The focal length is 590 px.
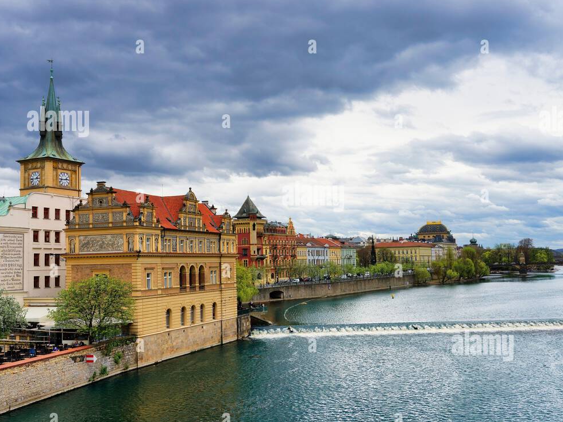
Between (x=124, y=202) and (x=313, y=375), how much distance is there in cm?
1852

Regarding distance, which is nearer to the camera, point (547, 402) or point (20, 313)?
point (547, 402)

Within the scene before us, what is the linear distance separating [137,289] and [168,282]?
396cm

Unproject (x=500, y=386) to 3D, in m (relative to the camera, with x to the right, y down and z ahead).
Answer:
(13.68, 10.95, 35.87)

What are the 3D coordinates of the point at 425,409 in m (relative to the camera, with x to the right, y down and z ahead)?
(7.78, 10.75, 31.25)

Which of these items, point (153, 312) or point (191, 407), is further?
point (153, 312)

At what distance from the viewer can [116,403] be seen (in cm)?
3361

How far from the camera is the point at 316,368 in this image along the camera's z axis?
42.4 metres

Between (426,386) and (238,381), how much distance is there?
12.2 meters

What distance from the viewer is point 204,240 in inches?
2062

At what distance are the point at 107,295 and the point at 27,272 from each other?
15.1 m

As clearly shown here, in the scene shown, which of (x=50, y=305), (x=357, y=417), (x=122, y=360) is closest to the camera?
(x=357, y=417)

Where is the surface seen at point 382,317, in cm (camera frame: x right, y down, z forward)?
(1299, 1377, 7495)

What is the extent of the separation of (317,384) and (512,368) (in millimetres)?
14444

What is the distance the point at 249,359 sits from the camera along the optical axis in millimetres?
46027

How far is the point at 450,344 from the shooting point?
171 feet

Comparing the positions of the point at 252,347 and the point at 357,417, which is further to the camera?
the point at 252,347

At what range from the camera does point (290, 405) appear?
33169 millimetres

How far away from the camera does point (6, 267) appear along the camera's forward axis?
50.3m

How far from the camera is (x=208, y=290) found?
51.7m

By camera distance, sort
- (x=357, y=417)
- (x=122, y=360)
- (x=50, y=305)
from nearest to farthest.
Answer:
(x=357, y=417) → (x=122, y=360) → (x=50, y=305)

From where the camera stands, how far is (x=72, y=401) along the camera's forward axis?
3394 centimetres

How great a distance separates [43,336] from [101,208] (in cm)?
1000
